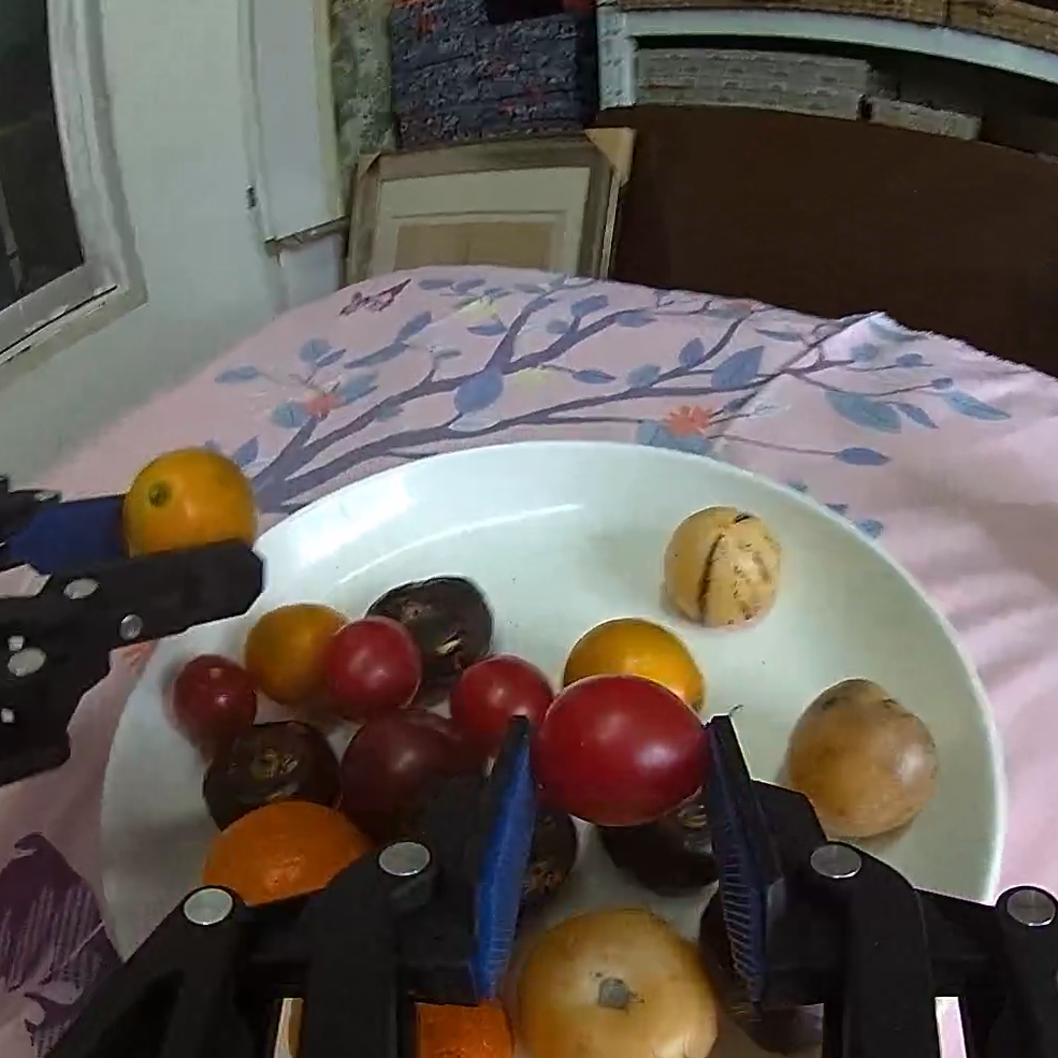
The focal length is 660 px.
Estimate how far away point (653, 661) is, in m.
0.172
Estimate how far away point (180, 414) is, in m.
0.382
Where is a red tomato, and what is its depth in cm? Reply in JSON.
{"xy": [618, 755], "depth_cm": 10.6}
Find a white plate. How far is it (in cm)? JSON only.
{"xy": [559, 532], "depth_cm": 25.8}
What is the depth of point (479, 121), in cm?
114.1
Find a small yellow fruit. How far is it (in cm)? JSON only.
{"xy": [725, 556], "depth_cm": 21.0}
